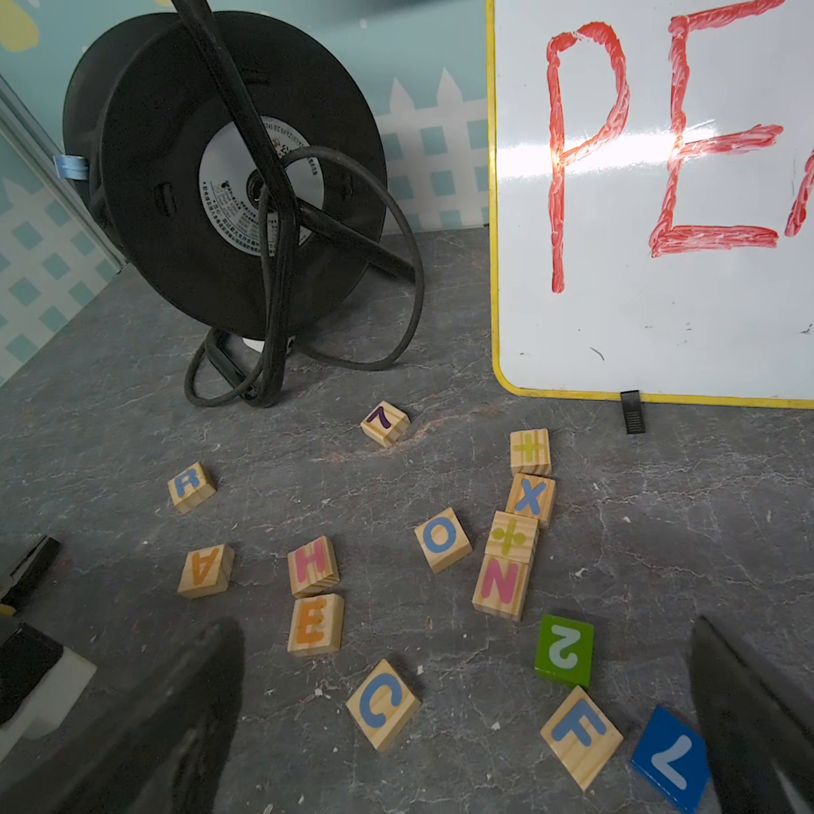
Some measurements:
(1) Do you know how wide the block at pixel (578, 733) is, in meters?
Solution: 0.03 m.
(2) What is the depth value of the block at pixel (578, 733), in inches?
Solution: 9 in.
